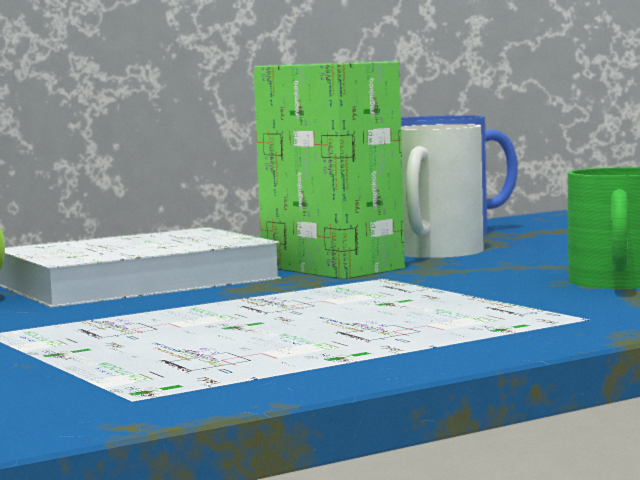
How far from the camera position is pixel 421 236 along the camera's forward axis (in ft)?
3.508

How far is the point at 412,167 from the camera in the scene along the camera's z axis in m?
1.030

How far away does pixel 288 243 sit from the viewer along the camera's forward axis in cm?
101.9

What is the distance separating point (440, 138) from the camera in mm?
1056

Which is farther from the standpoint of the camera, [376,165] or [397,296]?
[376,165]

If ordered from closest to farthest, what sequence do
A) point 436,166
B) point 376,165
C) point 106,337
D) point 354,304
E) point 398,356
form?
point 398,356 < point 106,337 < point 354,304 < point 376,165 < point 436,166

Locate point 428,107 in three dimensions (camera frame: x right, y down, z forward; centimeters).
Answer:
(36.1, -44.1, 446.4)

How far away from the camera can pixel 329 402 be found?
24.61 inches

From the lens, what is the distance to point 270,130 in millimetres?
1021

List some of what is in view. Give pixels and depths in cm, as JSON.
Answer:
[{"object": "book", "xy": [136, 265], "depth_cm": 93.1}]

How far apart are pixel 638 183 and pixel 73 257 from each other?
39.1 cm

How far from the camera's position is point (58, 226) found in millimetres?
4803

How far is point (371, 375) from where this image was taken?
0.674 meters

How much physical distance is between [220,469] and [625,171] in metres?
0.465

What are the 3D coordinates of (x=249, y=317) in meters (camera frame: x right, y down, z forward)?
(-0.044, 0.049, 0.840)

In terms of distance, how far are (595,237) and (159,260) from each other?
301 mm

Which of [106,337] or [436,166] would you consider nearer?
[106,337]

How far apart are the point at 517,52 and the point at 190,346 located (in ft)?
12.305
